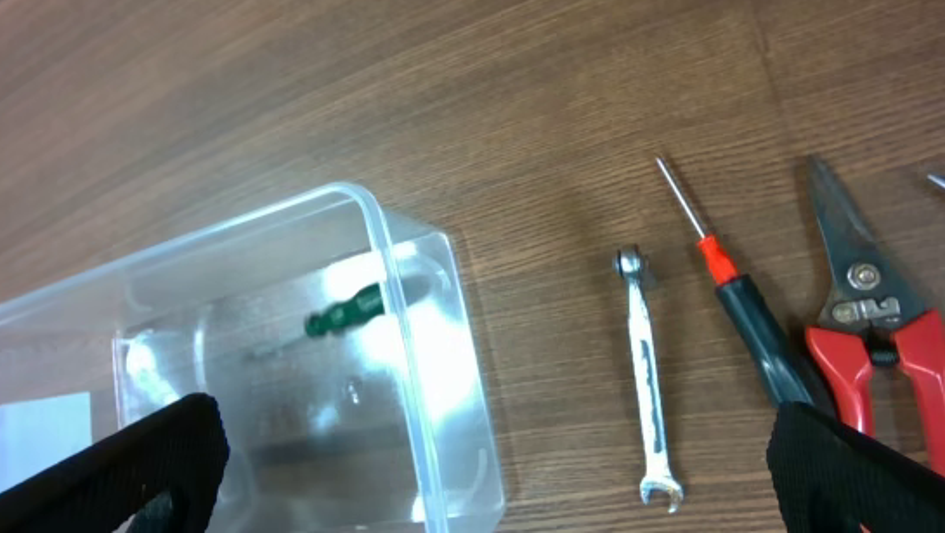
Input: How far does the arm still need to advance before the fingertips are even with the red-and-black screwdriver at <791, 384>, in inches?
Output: The red-and-black screwdriver at <791, 384>: 4.8in.
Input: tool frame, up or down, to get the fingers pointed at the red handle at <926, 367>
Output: For pointing at the red handle at <926, 367>, the required vertical shift in the gripper's own frame is down.
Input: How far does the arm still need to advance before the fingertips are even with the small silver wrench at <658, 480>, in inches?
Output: The small silver wrench at <658, 480>: 4.8in.
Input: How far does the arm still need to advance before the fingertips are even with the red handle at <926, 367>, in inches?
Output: The red handle at <926, 367>: 4.5in.
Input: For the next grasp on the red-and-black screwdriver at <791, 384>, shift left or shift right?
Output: Confirmed: right.
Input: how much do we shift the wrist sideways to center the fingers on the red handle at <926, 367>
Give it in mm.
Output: That's 177mm right.
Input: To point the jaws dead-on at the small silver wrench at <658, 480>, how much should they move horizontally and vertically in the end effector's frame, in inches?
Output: The alignment correction needed for the small silver wrench at <658, 480> in the end effector's frame is 3.1in right and 6.2in down.
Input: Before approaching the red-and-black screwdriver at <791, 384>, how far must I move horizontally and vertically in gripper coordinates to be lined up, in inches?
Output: The sideways and vertical offset from the gripper's axis to the red-and-black screwdriver at <791, 384> is 5.0in right and 3.8in down.
